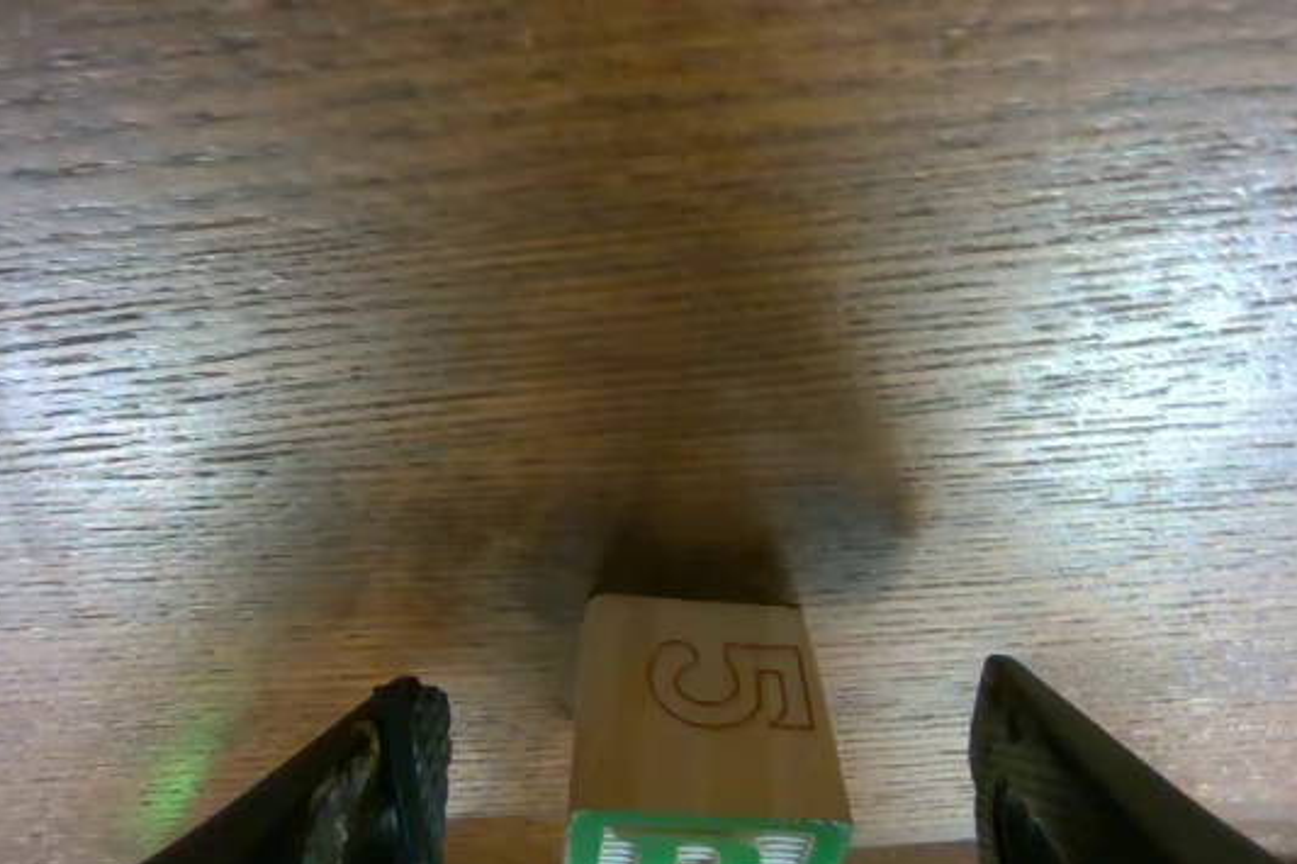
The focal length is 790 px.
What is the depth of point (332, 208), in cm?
7.3
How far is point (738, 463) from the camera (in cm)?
9.1
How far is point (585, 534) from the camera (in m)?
0.096
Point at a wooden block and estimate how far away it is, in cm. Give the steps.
Pixel: (706, 750)
Endpoints: (577, 736), (833, 736)
Size in pixels = 833 − 577 = 256 px
True size ≈ 2.8 cm
Distance = focal length × true size ÷ size in pixels = 790 × 2.8 ÷ 256 = 8.6 cm
